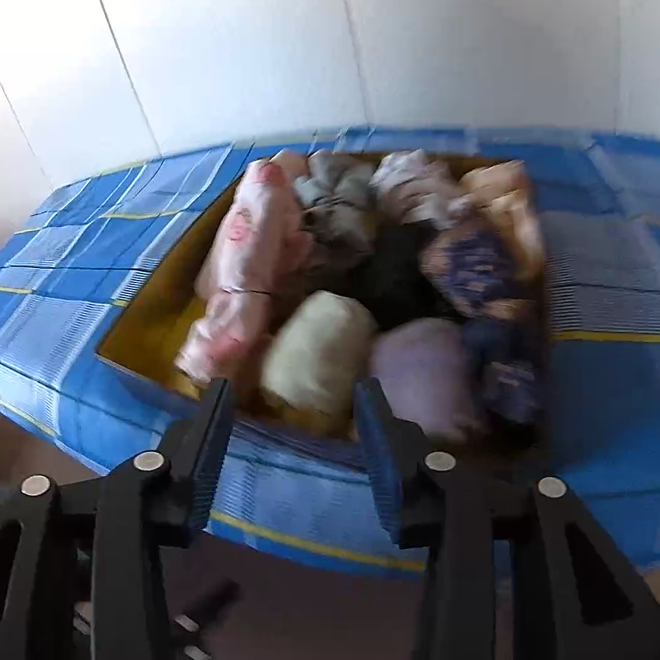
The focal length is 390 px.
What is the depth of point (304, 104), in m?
0.546
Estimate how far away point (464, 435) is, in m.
0.156
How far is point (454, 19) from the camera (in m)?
0.393
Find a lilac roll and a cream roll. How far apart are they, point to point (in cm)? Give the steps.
Lilac roll: pixel (421, 374), depth ≈ 18.7 cm
Cream roll: pixel (321, 355), depth ≈ 20.7 cm
Offset across the image ≈ 5.1 cm
Depth offset = 20.7 − 18.7 = 2.0 cm
Straight-line distance = √(offset across the image² + depth offset²) = √(5.1² + 2.0²) = 5.5 cm
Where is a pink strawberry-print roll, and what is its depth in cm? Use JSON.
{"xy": [239, 273], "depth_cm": 24.5}
